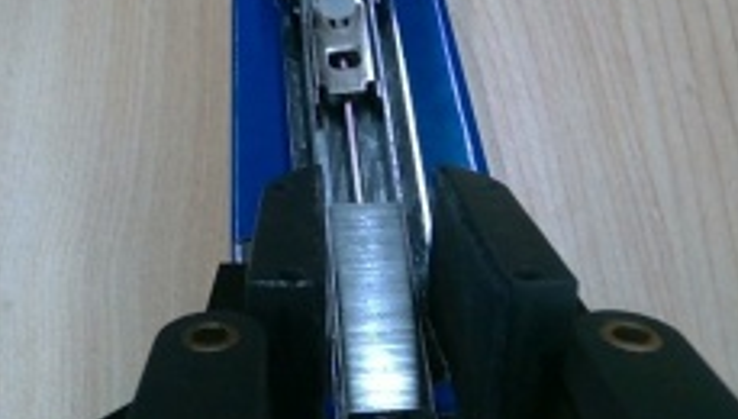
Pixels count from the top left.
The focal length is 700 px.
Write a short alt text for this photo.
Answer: A blue stapler lies open on a pale wooden surface between two black gripper fingers, showing its row of staples.
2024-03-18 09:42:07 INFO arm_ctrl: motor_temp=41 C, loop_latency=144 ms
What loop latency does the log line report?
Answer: 144 ms
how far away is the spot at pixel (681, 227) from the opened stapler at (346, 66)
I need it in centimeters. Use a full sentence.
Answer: Between the opened stapler at (346, 66) and the spot at pixel (681, 227), the distance is 8.1 centimetres.
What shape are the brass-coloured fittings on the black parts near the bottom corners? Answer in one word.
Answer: Round
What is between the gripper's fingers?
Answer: An open stapler
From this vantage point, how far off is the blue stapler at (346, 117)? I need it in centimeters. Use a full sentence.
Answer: From the viewpoint of this photo, the blue stapler at (346, 117) is 13.7 centimetres away.
